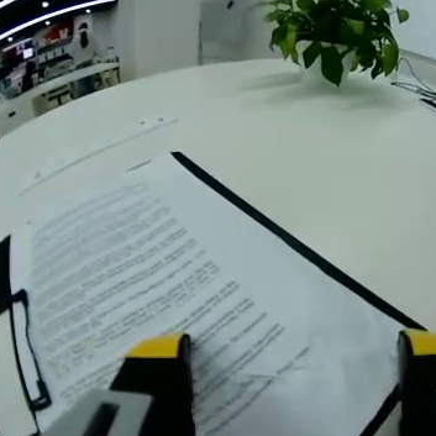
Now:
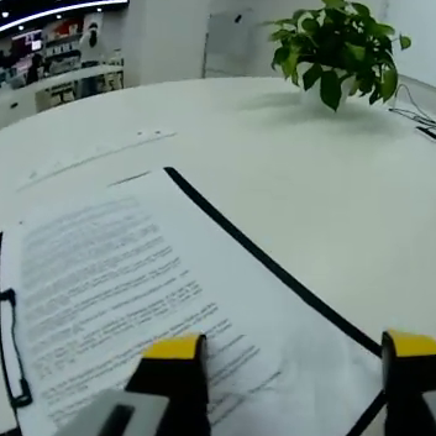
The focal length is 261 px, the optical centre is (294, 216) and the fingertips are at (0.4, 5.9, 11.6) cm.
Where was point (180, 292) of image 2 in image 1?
[198, 273]
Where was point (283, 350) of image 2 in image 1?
[309, 326]
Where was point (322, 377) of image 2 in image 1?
[352, 351]
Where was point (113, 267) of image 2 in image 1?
[127, 256]
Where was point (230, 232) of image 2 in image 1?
[244, 210]
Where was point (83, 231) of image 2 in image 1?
[93, 222]
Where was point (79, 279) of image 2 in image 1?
[92, 272]
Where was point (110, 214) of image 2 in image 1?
[119, 201]
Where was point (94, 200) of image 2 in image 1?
[101, 191]
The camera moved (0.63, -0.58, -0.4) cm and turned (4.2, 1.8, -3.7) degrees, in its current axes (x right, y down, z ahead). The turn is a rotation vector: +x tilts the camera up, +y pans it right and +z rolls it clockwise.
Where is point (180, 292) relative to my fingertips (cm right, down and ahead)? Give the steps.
In image 1: (198, 273)
Lens distortion: too large to triangulate
Depth by eye ≈ 15.3 cm
Right of the camera ≈ -7.4 cm
Down from the camera ≈ 4.9 cm
Offset = (right, down, depth) − fingertips = (-7.4, 4.9, 15.3) − (0.4, 5.9, 11.6) = (-7.8, -1.0, 3.7) cm
Between the fingers? no
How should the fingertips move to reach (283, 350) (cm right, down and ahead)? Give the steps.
In image 1: (309, 326)
Lens distortion: too large to triangulate
Depth by eye ≈ 13.5 cm
Right of the camera ≈ -0.6 cm
Down from the camera ≈ 7.6 cm
Offset = (right, down, depth) − fingertips = (-0.6, 7.6, 13.5) − (0.4, 5.9, 11.6) = (-1.0, 1.7, 1.9) cm
Between the fingers? no
